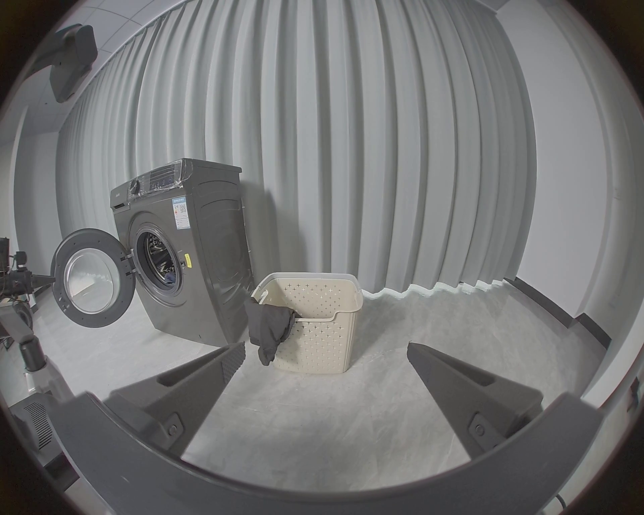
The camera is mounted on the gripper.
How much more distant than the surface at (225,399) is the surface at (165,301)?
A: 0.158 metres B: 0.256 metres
A

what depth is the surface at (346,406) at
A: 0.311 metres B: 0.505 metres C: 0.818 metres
B

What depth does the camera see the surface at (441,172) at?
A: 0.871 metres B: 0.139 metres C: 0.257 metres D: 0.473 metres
A

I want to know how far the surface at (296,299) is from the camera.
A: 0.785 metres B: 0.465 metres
A

